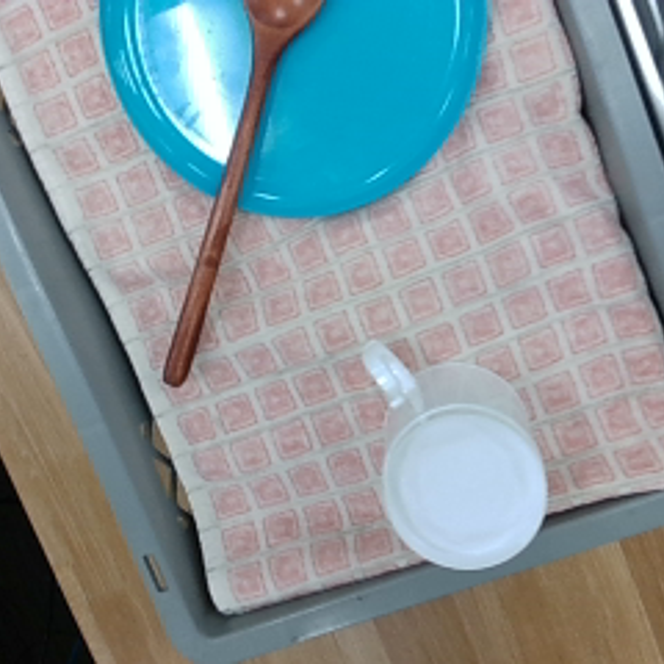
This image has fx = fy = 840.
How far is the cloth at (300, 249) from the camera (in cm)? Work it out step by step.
Physical span ≈ 24.9 cm
Edges: (113, 315), (593, 146)
Apparent span = √((593 − 113)² + (315 − 146)²) = 509 px
Depth = focal length × physical span / apparent span = 840 × 24.9 / 509 = 41.1 cm
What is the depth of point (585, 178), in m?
0.394
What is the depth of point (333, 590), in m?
0.419
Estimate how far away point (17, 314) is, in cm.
52.5
